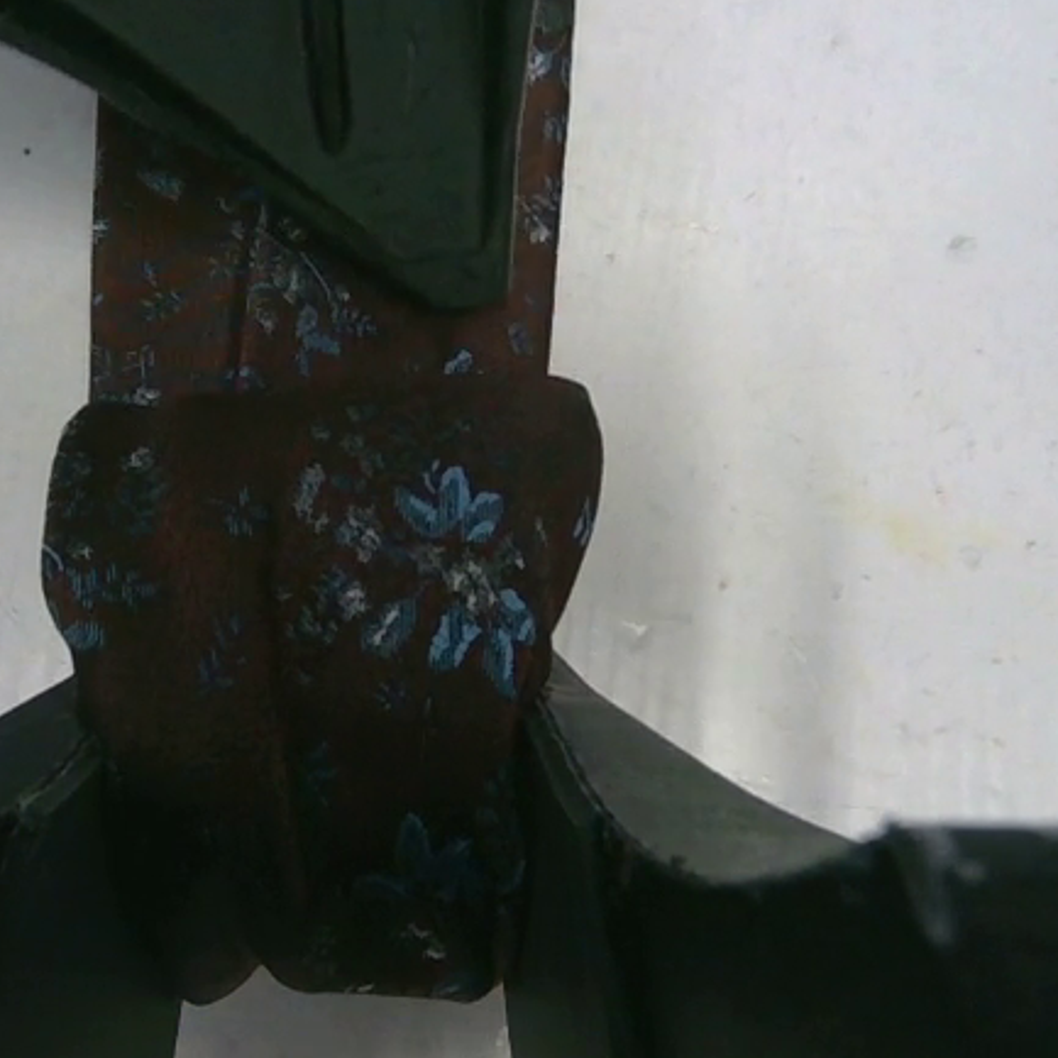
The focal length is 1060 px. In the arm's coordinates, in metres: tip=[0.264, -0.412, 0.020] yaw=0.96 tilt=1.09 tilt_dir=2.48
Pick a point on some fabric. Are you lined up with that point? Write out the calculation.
Fabric: pixel (323, 507)
Where the gripper would land, going straight down: (348, 621)
Gap right in the picture ≈ -0.005 m
Gap up in the picture ≈ 0.007 m
Picture right, in the arm's axes = (cos(yaw), sin(yaw)) = (cos(0.96), sin(0.96)) = (0.574, 0.819)
Picture up, in the arm's axes = (-sin(yaw), cos(yaw)) = (-0.819, 0.574)
Move = gap right × picture right + gap up × picture up = -0.005 × (0.574, 0.819) + 0.007 × (-0.819, 0.574) = (-0.009, 0.000) m
Goal = tip + move = (0.264, -0.412) + (-0.009, 0.000) = (0.255, -0.412) m
Distance to move = √((-0.009)² + 0.000²) = 0.009 m
Lined up (within 0.02 m)? 0.009 < 0.02, so yes
